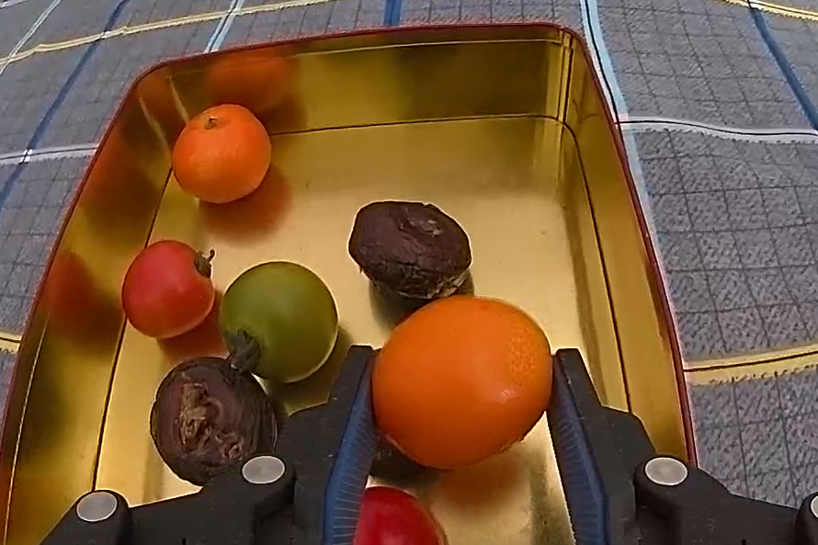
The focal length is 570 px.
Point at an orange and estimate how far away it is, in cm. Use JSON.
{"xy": [460, 379], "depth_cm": 9.8}
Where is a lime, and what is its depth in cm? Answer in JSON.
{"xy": [276, 304], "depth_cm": 15.2}
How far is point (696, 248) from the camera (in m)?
0.194
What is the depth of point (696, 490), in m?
0.068
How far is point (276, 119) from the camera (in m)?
0.227
